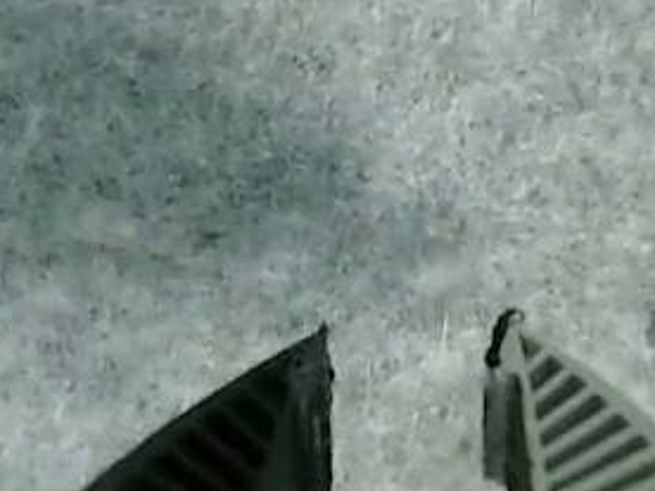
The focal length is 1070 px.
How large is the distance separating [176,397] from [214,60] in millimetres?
50

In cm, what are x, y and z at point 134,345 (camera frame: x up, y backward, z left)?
(-1.5, -16.1, 2.8)

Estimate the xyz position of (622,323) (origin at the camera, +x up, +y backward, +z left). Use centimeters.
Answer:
(-1.1, -15.0, -4.2)

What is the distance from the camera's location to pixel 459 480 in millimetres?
157

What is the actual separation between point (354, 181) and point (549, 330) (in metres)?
0.035

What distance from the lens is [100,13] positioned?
15.4 centimetres

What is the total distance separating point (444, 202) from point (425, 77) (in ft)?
0.059

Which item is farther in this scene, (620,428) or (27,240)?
(27,240)

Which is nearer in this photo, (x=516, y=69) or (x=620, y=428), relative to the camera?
(x=620, y=428)

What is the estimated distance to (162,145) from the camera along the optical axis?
15.5cm

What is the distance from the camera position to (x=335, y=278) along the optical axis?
155mm

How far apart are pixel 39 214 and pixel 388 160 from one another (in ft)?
0.170

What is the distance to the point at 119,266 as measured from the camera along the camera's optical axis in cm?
15.9

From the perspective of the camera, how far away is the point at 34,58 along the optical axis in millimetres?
156

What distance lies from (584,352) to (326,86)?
2.07 inches

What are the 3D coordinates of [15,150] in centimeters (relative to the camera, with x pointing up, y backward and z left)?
(1.4, -15.9, 4.5)

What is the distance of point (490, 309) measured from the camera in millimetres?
152

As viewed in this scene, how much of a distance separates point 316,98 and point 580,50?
0.037 metres

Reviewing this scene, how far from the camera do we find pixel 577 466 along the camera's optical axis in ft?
0.328

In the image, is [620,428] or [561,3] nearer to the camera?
[620,428]

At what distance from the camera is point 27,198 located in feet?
0.523
